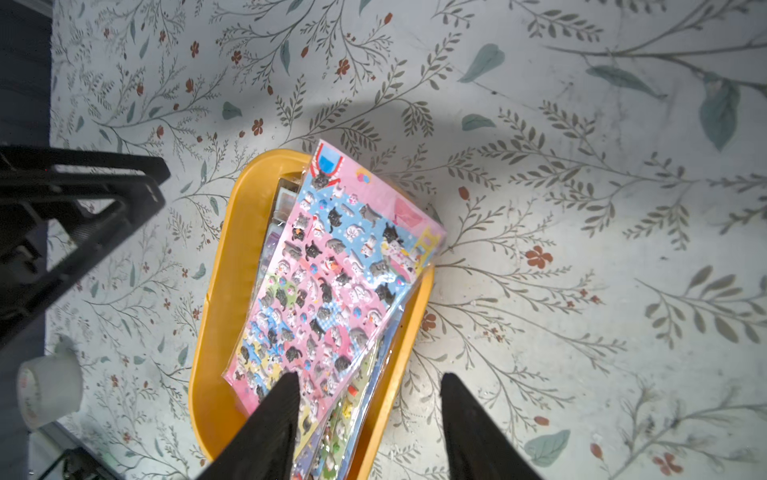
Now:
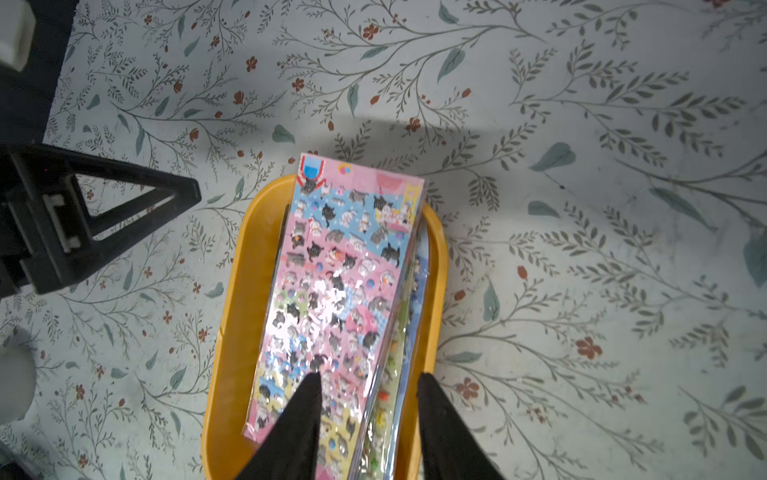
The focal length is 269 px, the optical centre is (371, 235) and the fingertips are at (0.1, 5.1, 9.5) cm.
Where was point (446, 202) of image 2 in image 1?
[382, 138]
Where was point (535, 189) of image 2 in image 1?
[468, 102]
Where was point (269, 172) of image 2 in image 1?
[225, 150]
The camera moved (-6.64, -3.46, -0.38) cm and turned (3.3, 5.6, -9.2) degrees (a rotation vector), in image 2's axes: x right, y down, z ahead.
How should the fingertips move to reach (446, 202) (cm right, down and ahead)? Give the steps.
Same point in image 1: (382, 138)
Lens distortion: small
Corrected for the turn = (382, 138) rotated by (-3.3, -5.6, 9.2) degrees = (370, 156)
Parallax in x = 370 - 446 = -76 px
Pixels from centre = 370 - 371 = -1 px
Depth = (focal length * move right - pixels from centre * move ahead) / parallax = (269 * (-6.64) - (-1) * (-0.38)) / (-76) = (-1786.16 - 0.38) / (-76) = -1786.54 / (-76) = 23.5 cm
Right of the camera ~ 6.5 cm
Down from the camera ~ -2.7 cm
Offset = (right, down, depth) - fingertips = (6.5, -2.7, 23.5) - (0.1, 5.1, 9.5) = (6.4, -7.8, 14.0) cm
Between the fingers? no
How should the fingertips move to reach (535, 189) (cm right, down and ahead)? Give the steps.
Same point in image 1: (468, 102)
Lens distortion: small
Corrected for the turn = (468, 102) rotated by (-3.3, -5.6, 9.2) degrees = (455, 139)
Parallax in x = 455 - 535 = -80 px
Pixels from centre = 455 - 371 = 84 px
Depth = (focal length * move right - pixels from centre * move ahead) / parallax = (269 * (-6.64) - 84 * (-0.38)) / (-80) = (-1786.16 - (-31.92)) / (-80) = -1754.24 / (-80) = 21.9 cm
Right of the camera ~ 13.4 cm
Down from the camera ~ -3.5 cm
Offset = (right, down, depth) - fingertips = (13.4, -3.5, 21.9) - (0.1, 5.1, 9.5) = (13.3, -8.6, 12.4) cm
Between the fingers? no
